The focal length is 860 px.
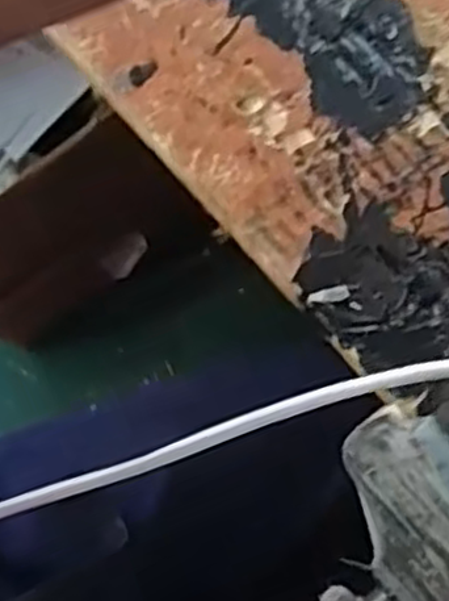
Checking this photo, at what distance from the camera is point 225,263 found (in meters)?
1.296

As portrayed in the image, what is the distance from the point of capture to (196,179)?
1.466ft

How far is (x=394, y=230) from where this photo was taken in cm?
42.8

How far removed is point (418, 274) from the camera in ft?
1.385

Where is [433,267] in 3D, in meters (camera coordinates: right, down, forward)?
(0.104, -0.016, 0.422)

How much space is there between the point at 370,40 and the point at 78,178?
0.546 metres

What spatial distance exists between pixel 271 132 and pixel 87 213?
61.4cm

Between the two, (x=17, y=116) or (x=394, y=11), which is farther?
(x=17, y=116)

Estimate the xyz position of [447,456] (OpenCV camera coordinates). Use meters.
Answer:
(0.071, 0.050, 0.267)

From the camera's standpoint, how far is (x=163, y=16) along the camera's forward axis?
0.476m

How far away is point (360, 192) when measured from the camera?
1.430 ft

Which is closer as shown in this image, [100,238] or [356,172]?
[356,172]

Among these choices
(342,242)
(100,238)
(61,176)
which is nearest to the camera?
(342,242)

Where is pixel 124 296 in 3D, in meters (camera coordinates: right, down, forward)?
(-0.148, -0.004, 1.313)

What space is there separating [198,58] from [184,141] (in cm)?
4.6

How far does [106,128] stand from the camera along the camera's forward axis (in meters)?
0.930

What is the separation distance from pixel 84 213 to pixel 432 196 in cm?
66.4

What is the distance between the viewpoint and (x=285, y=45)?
46.4 cm

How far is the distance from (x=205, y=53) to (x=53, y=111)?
1.886 ft

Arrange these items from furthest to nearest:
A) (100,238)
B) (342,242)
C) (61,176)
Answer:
(100,238), (61,176), (342,242)

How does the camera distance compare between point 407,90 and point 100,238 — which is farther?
point 100,238

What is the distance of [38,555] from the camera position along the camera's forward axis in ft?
1.691

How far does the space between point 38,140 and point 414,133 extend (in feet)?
2.096
